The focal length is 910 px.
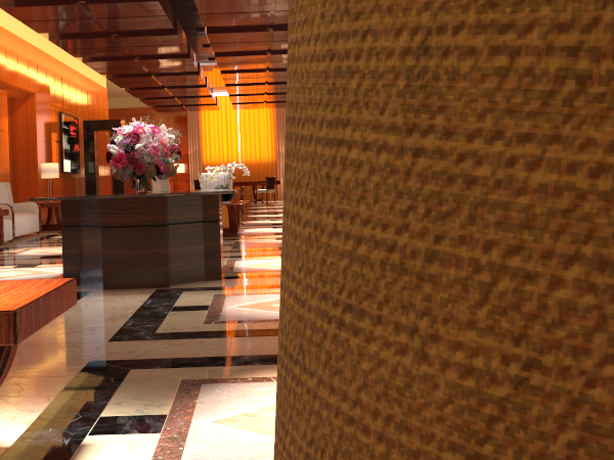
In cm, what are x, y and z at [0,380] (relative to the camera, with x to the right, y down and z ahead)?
(-91, 45, 266)

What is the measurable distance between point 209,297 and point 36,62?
549 inches

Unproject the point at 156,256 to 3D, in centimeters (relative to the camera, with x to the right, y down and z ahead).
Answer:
(-119, 21, 708)

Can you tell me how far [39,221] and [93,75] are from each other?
1116 centimetres

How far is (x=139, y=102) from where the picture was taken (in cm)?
3431

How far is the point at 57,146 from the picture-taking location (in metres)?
20.6

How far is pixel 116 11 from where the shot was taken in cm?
1254

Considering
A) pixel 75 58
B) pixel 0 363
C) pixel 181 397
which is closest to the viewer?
pixel 0 363

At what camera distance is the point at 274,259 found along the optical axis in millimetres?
9333

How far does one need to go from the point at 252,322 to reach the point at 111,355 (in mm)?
1095

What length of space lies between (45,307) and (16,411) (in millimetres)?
1078

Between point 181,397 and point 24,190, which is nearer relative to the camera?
point 181,397

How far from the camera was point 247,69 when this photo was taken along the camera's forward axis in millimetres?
19904

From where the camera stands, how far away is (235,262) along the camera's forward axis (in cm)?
913

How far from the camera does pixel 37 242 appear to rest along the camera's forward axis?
13.3m

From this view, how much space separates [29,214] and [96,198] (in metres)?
8.69

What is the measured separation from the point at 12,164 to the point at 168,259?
38.3 ft

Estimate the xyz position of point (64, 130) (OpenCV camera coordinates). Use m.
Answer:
(-5.76, -2.36, 21.13)

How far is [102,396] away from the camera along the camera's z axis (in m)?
3.56

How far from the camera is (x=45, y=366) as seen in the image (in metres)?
4.16

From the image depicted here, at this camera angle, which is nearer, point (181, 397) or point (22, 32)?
point (181, 397)

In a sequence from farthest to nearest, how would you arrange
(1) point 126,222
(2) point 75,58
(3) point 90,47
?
1. (2) point 75,58
2. (3) point 90,47
3. (1) point 126,222

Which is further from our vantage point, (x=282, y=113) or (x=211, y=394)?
(x=282, y=113)
